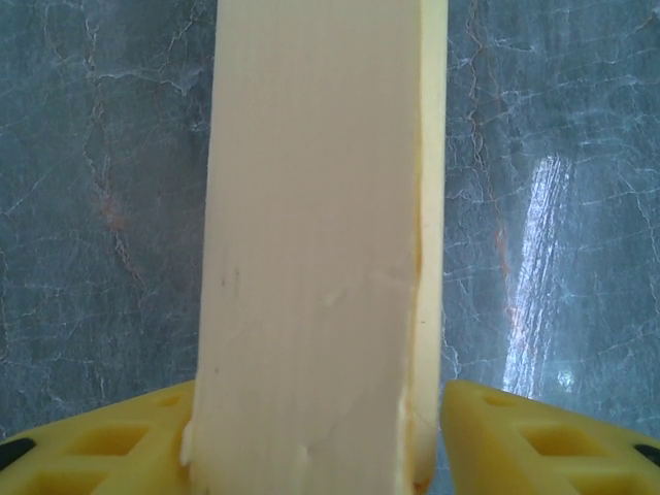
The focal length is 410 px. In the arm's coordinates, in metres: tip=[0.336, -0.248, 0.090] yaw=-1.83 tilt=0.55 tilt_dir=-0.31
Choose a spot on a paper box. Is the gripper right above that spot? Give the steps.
Paper box: at (309, 206)
Going straight down, the gripper lands at: (330, 398)
Gap right in the image: about -0.004 m
Gap up in the image: about 0.039 m
Image right, in the arm's axes = (cos(yaw), sin(yaw)) = (cos(-1.83), sin(-1.83)) = (-0.256, -0.967)
Image up, in the arm's axes = (-sin(yaw), cos(yaw)) = (0.967, -0.256)
Move = gap right * image right + gap up * image up = -0.004 * (-0.256, -0.967) + 0.039 * (0.967, -0.256) = (0.039, -0.006) m
Target = tip + move = (0.336, -0.248) + (0.039, -0.006) = (0.375, -0.254) m
Length of the move = sqrt(0.039^2 + (-0.006)^2) = 0.039 m
Lined up (within 0.02 m)? 0.039 >= 0.02, so no
